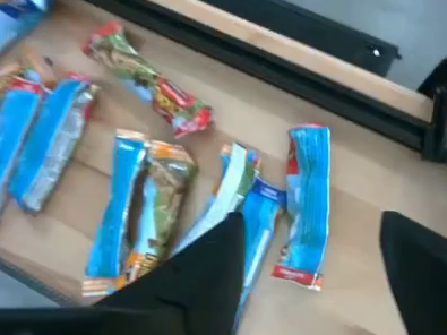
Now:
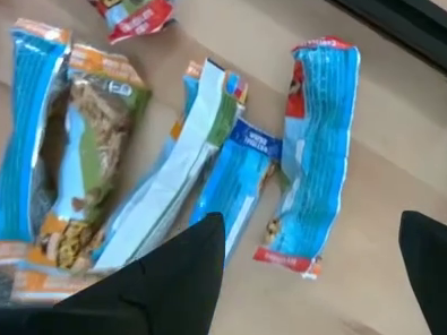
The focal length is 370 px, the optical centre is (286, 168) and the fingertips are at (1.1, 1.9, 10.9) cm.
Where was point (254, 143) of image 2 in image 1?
[267, 194]
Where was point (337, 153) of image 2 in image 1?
[321, 193]
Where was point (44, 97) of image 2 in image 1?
[132, 174]
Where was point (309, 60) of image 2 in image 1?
[298, 136]
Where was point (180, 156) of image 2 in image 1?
[219, 204]
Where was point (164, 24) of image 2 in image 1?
[207, 124]
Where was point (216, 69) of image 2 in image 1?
[241, 148]
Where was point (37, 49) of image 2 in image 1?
[129, 146]
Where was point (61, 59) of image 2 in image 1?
[144, 151]
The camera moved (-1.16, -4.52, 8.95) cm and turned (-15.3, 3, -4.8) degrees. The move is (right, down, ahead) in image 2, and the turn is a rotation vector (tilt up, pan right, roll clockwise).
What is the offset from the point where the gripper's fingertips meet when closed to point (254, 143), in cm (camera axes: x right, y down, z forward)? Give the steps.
Same point in image 1: (267, 194)
Lens distortion: small
With the camera's turn undone = (267, 194) rotated by (15.3, -3, 4.8) degrees = (249, 92)
Parallax in y = 92 - 143 = -51 px
Pixels from centre = 92 - 168 = -76 px
Depth = (focal length × move down - pixels from centre × move ahead) / parallax = (370 × (-4.52) - (-76) × 8.95) / (-51) = (-1672.4 - (-680.2)) / (-51) = -992.2 / (-51) = 19.5 cm
Right of the camera = (x - centre x) × depth / focal length = (254 - 286) × 19.5 / 370 = -1.7 cm
Down from the camera = (y - centre y) × depth / focal length = (143 - 168) × 19.5 / 370 = -1.3 cm
Offset = (right, down, depth) - fingertips = (-1.7, -1.3, 19.5) - (1.1, 1.9, 10.9) = (-2.8, -3.2, 8.6) cm
Would closing now pinch that exact spot? no
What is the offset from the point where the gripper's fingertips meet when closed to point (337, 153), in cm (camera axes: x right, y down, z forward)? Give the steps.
Same point in image 1: (321, 193)
Lens distortion: small
With the camera's turn undone = (321, 193) rotated by (15.3, -3, 4.8) degrees = (304, 95)
Parallax in y = 95 - 153 = -58 px
Pixels from centre = 95 - 168 = -73 px
Depth = (focal length × move down - pixels from centre × move ahead) / parallax = (370 × (-4.52) - (-73) × 8.95) / (-58) = (-1672.4 - (-653.35)) / (-58) = -1019.05 / (-58) = 17.6 cm
Right of the camera = (x - centre x) × depth / focal length = (337 - 286) × 17.6 / 370 = 2.4 cm
Down from the camera = (y - centre y) × depth / focal length = (153 - 168) × 17.6 / 370 = -0.7 cm
Offset = (right, down, depth) - fingertips = (2.4, -0.7, 17.6) - (1.1, 1.9, 10.9) = (1.3, -2.6, 6.7) cm
Would closing now pinch that exact spot? no
